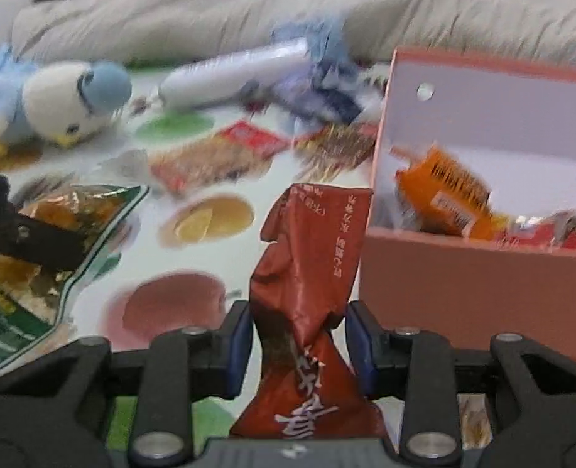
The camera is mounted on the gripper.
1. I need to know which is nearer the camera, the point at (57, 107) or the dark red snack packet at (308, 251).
dark red snack packet
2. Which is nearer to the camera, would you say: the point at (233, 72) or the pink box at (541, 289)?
pink box
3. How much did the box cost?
The photo doesn't show the box's price, so I can't tell.
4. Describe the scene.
A dark gripper is at a shiny dark red packet, in front of a white surface patterned with colored circles. An open box with packets inside stands on the right. Farther back are more packets, a white cylinder and a soft-looking blue and white object.
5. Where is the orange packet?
The orange packet is in the open box on the right.
